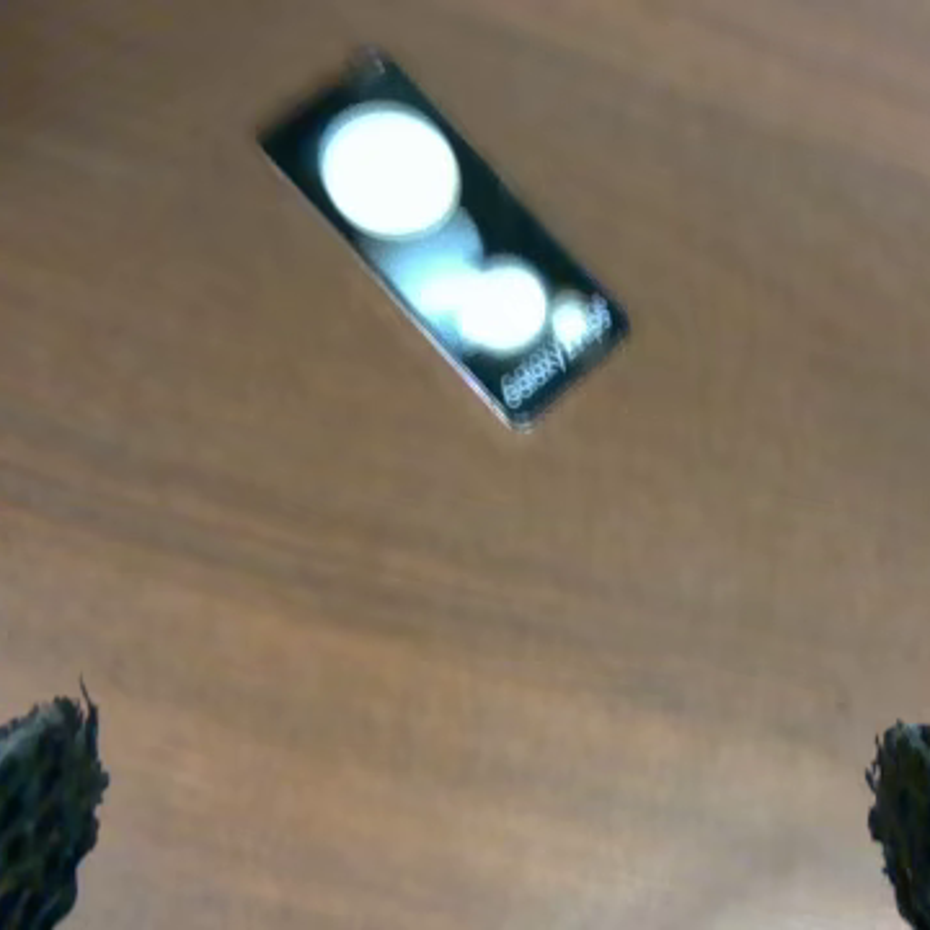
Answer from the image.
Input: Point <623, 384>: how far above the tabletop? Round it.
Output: around 0 in
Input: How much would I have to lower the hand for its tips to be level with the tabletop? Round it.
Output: around 9 in
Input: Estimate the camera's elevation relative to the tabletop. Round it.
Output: around 13 in
